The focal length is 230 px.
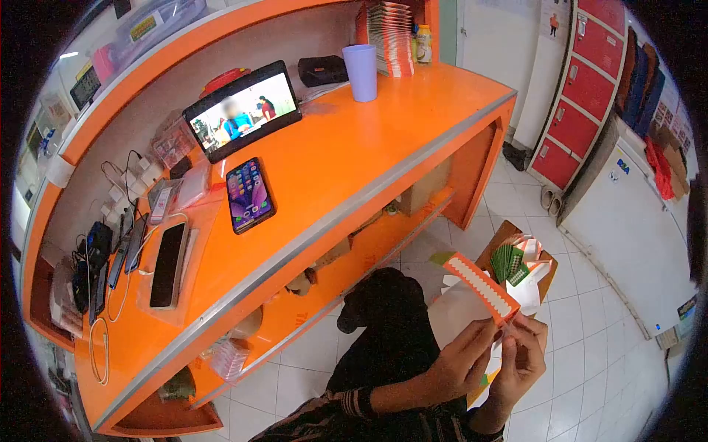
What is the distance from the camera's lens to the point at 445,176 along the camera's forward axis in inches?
41.26

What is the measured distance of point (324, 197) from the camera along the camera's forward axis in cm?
48.1

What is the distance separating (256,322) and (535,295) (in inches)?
41.57

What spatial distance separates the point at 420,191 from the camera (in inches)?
41.43

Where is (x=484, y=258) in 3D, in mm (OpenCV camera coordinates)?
(429, 97, 682)

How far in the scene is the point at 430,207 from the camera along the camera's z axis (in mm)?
1110

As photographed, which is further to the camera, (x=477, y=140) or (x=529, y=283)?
(x=477, y=140)

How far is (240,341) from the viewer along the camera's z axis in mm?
802

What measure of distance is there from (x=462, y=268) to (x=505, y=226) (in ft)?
1.76

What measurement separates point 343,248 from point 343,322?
13.74 inches

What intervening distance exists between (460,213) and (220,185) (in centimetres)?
115.0

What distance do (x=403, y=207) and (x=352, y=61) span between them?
76.1cm

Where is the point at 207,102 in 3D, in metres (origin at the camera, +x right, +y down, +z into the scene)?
(-0.324, -0.274, 0.349)

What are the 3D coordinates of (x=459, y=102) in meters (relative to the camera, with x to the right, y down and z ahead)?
(0.559, -0.704, 1.012)

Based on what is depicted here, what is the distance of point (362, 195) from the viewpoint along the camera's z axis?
0.33m

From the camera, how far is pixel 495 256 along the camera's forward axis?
622 mm

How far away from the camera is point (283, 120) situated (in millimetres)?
467

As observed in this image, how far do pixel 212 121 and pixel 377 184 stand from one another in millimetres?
393

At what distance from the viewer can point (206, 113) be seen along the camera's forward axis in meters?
0.36
